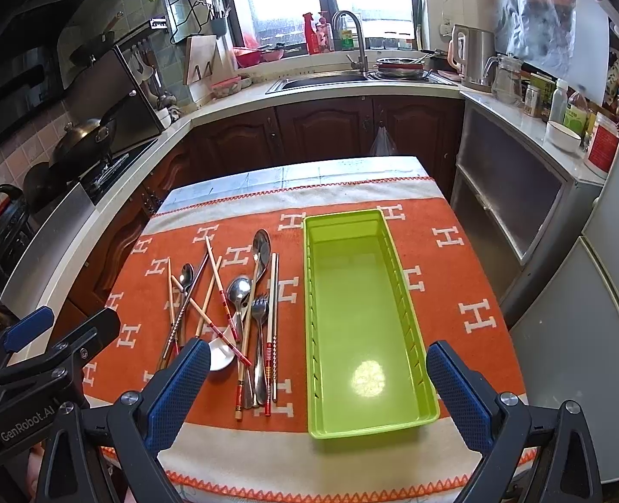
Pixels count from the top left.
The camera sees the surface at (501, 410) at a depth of 5.5 cm.
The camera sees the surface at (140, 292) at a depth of 40.9 cm.
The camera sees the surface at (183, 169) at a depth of 89.0 cm.
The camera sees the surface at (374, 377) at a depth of 25.8 cm.
